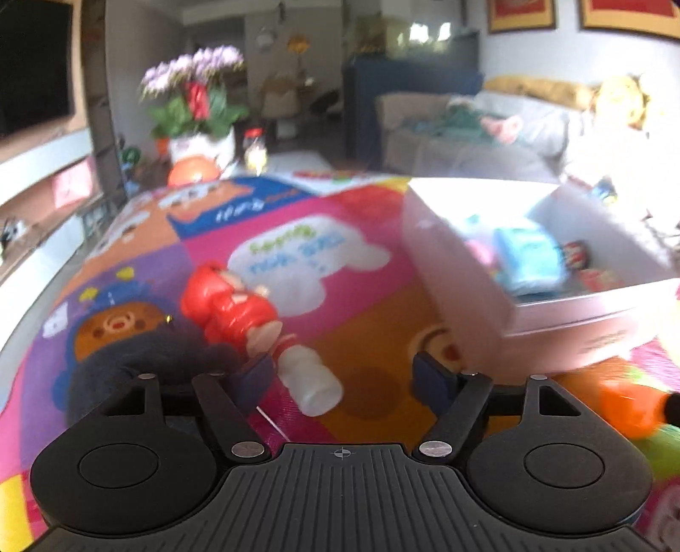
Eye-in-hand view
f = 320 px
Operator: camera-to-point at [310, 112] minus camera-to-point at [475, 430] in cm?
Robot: approx. 370 centimetres
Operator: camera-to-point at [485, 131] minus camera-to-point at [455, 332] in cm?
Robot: approx. 105 centimetres
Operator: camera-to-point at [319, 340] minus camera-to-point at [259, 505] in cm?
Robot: approx. 17 centimetres
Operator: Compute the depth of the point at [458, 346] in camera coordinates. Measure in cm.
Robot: approx. 20 centimetres
